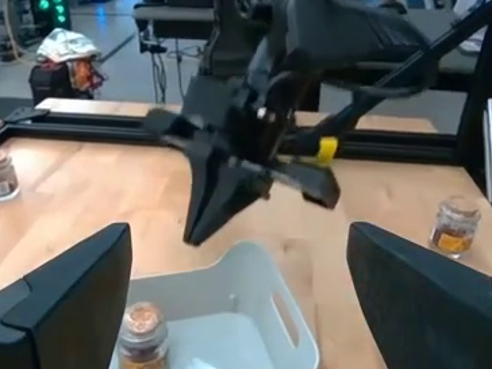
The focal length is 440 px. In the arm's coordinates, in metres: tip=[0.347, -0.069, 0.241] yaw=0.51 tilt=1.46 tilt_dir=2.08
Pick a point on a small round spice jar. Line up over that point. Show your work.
Small round spice jar: pixel (142, 343)
Where the gripper would land: below the picture
Gap right in the picture ≈ -0.047 m
Gap up in the picture ≈ 0.141 m
Picture right, in the arm's axes = (cos(yaw), sin(yaw)) = (cos(0.51), sin(0.51)) = (0.873, 0.488)
Picture up, in the arm's axes = (-sin(yaw), cos(yaw)) = (-0.488, 0.873)
Move = gap right × picture right + gap up × picture up = -0.047 × (0.873, 0.488) + 0.141 × (-0.488, 0.873) = (-0.110, 0.100) m
Target = tip + move = (0.347, -0.069) + (-0.110, 0.100) = (0.237, 0.031) m
Distance to move = √((-0.110)² + 0.100²) = 0.149 m
Already lined up (within 0.02 m)? 0.149 ≥ 0.02, so no
